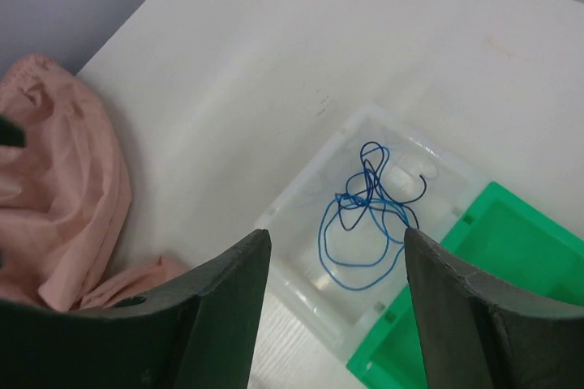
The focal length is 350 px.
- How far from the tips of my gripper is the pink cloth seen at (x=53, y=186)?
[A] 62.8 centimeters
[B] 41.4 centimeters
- [B] 41.4 centimeters
